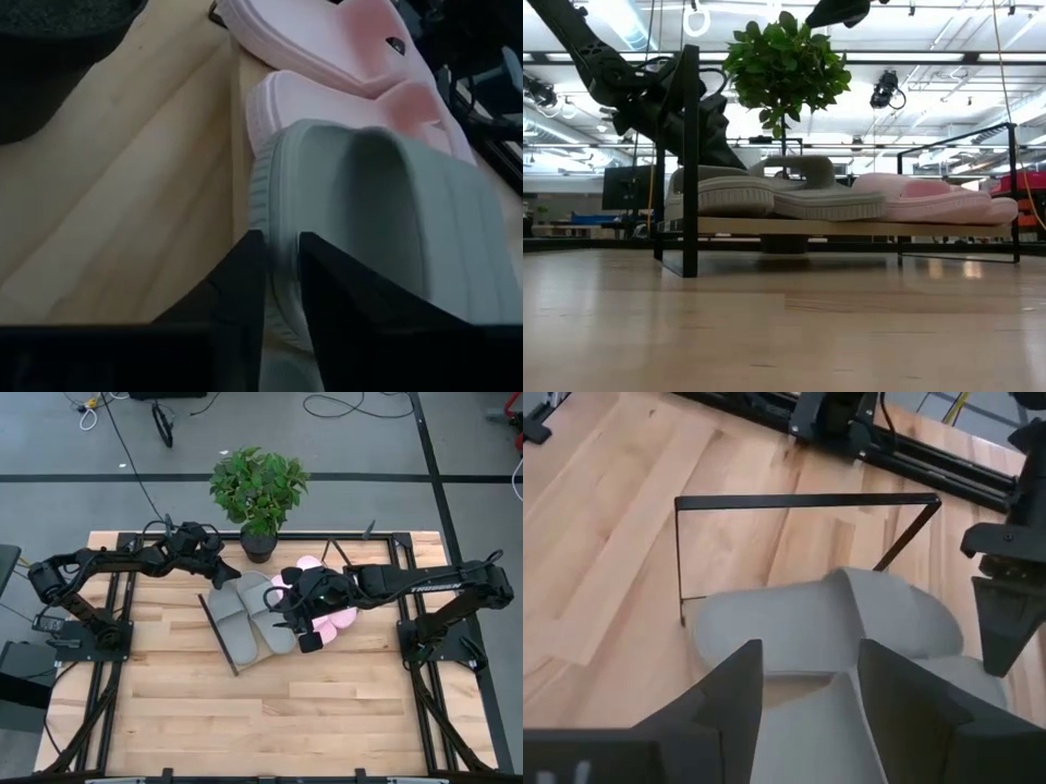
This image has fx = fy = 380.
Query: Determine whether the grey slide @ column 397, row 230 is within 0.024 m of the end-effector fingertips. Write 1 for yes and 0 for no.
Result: 0
